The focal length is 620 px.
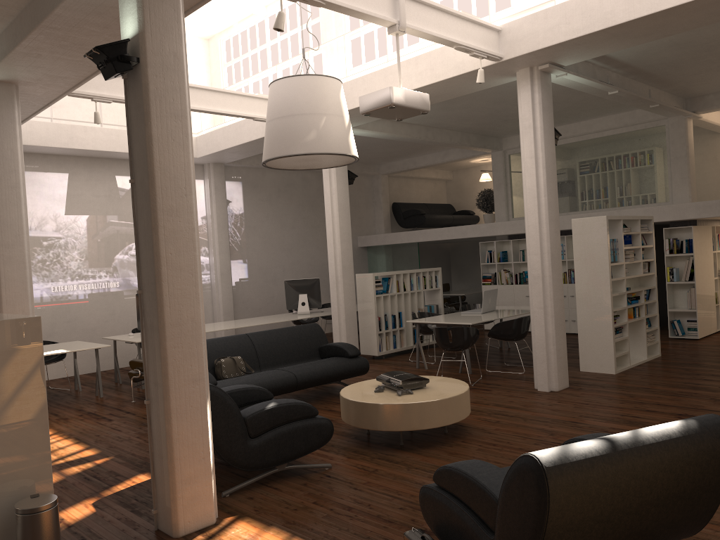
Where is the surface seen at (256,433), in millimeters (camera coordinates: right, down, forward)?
(-1026, 1618, 6170)

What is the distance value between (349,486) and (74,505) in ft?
8.83

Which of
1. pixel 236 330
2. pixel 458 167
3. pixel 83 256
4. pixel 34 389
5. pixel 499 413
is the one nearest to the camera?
pixel 34 389

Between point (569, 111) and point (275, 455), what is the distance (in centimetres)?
1135

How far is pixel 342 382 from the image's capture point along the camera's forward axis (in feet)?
37.5

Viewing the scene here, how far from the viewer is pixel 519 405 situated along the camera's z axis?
8904 mm

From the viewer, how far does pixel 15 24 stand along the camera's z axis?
738 cm

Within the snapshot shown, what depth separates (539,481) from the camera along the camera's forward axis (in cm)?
324

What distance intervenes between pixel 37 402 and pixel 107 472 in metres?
2.12

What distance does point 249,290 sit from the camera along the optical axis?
1745cm

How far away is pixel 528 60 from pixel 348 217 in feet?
17.2

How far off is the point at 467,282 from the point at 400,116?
1602cm

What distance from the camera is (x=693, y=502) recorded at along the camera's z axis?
372 centimetres

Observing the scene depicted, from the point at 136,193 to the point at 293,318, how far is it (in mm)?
9302

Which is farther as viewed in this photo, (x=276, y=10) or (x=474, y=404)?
(x=276, y=10)

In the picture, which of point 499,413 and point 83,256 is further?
point 83,256

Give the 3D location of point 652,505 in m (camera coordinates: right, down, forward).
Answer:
(1.67, 1.35, 3.56)

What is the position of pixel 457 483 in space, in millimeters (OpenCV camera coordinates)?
(640, 1403, 4099)

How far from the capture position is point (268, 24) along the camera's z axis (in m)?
15.0

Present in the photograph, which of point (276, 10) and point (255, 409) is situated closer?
point (255, 409)

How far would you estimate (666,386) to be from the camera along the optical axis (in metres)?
9.50

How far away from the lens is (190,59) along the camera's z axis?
16417 millimetres

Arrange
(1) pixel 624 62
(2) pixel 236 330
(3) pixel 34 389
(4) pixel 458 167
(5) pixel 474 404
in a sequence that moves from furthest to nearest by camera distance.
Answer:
(4) pixel 458 167
(2) pixel 236 330
(1) pixel 624 62
(5) pixel 474 404
(3) pixel 34 389
